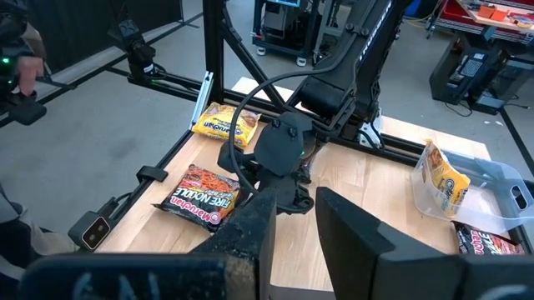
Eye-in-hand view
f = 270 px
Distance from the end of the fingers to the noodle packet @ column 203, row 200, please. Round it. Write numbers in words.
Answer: Forty-one centimetres
